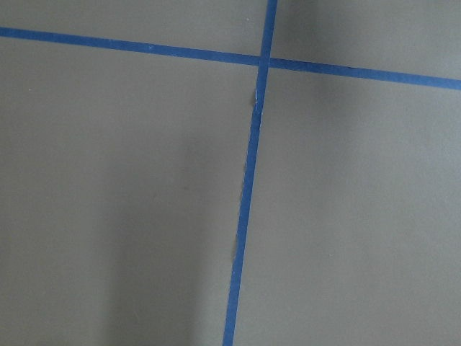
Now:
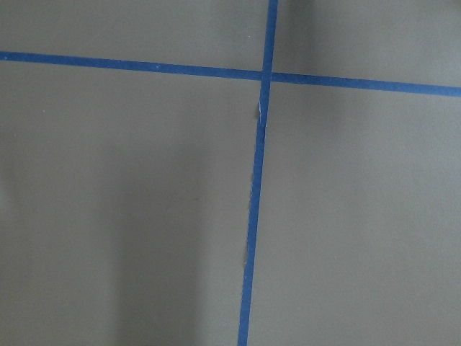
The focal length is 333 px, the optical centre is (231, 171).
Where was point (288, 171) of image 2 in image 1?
[283, 162]
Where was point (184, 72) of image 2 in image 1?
[178, 54]
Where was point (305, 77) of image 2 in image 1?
[305, 64]
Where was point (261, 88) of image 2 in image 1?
[258, 74]
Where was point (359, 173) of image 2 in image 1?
[359, 167]
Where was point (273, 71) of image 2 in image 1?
[271, 56]
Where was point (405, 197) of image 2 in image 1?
[406, 194]
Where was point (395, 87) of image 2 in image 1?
[399, 78]
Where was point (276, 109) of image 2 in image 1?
[273, 96]
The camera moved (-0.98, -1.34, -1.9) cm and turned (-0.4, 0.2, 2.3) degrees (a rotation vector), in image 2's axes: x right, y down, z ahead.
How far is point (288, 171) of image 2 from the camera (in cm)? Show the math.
Same point in image 1: (283, 162)
Lens distortion: small
With the camera's turn undone = (283, 162) rotated by (0.4, -0.2, -2.3) degrees = (281, 158)
Disparity in y = 158 - 171 = -13 px
Pixels from centre = 158 - 171 = -13 px
Depth = (focal length · move down - pixels from centre · move ahead) / disparity = (333 · (-1.34) - (-13) · (-1.9)) / (-13) = (-446.22 - 24.7) / (-13) = -470.92 / (-13) = 36.2 cm
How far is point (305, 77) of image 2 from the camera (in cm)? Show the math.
Same point in image 1: (305, 64)
Lens distortion: small
With the camera's turn undone = (305, 64) rotated by (0.4, -0.2, -2.3) degrees = (300, 59)
Disparity in y = 59 - 77 = -18 px
Pixels from centre = 59 - 171 = -112 px
Depth = (focal length · move down - pixels from centre · move ahead) / disparity = (333 · (-1.34) - (-112) · (-1.9)) / (-18) = (-446.22 - 212.8) / (-18) = -659.02 / (-18) = 36.6 cm
